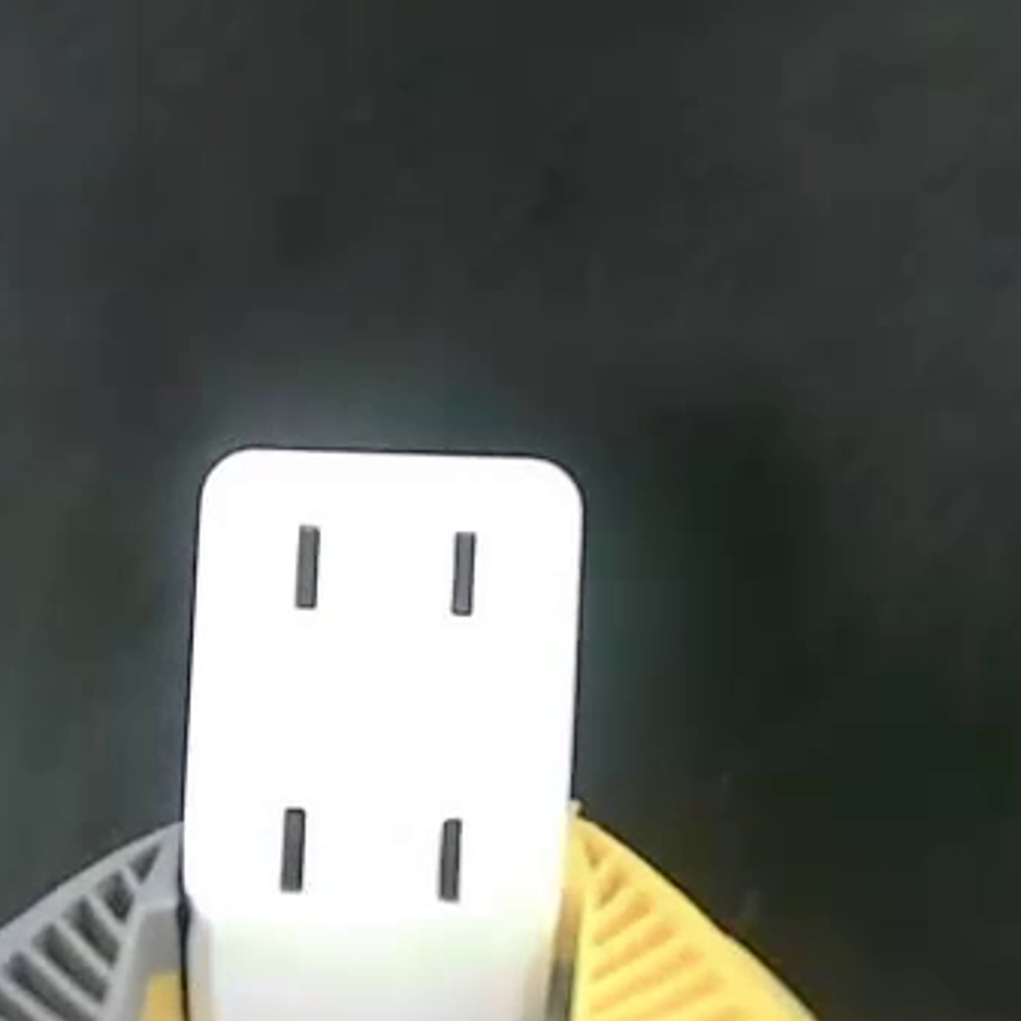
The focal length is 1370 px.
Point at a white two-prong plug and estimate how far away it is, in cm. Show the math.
Location: (385, 599)
Opposite edges: (185, 798), (565, 817)
Size in pixels = sqrt((565 - 185)^2 + (817 - 798)^2) = 380 px
Real size: about 3.1 cm
Distance from the camera = focal length * real size / size in pixels = 1370 * 3.1 / 380 = 11.2 cm
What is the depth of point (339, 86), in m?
0.135
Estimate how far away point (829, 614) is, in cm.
13.8
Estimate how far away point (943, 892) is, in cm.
14.0
